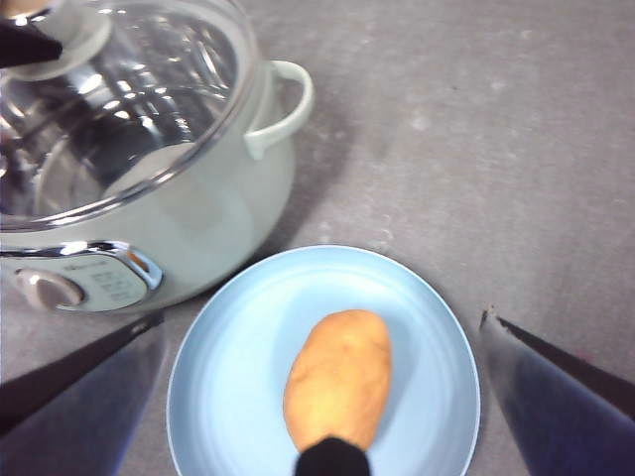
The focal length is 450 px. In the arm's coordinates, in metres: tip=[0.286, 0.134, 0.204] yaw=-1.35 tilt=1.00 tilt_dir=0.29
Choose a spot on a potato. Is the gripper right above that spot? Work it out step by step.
Potato: at (339, 377)
Spot straight below the gripper: (348, 431)
Error right in the image ≈ -0.004 m
Error up in the image ≈ 0.027 m
Image right, in the arm's axes = (cos(yaw), sin(yaw)) = (cos(-1.35), sin(-1.35)) = (0.219, -0.976)
Image up, in the arm's axes = (-sin(yaw), cos(yaw)) = (0.976, 0.219)
Move = error right · image right + error up · image up = -0.004 · (0.219, -0.976) + 0.027 · (0.976, 0.219) = (0.025, 0.010) m
Goal = tip + move = (0.286, 0.134) + (0.025, 0.010) = (0.311, 0.144) m
Length of the move = √(0.025² + 0.010²) = 0.027 m
Lined up (within 0.02 m)? 0.027 ≥ 0.02, so no
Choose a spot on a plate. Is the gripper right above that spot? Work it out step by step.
Plate: at (237, 357)
Spot straight below the gripper: (348, 431)
Error right in the image ≈ -0.082 m
Error up in the image ≈ 0.060 m
Image right, in the arm's axes = (cos(yaw), sin(yaw)) = (cos(-1.35), sin(-1.35)) = (0.219, -0.976)
Image up, in the arm's axes = (-sin(yaw), cos(yaw)) = (0.976, 0.219)
Move = error right · image right + error up · image up = -0.082 · (0.219, -0.976) + 0.060 · (0.976, 0.219) = (0.041, 0.093) m
Goal = tip + move = (0.286, 0.134) + (0.041, 0.093) = (0.327, 0.227) m
Length of the move = √(0.041² + 0.093²) = 0.102 m
Lined up (within 0.02 m)? 0.102 ≥ 0.02, so no
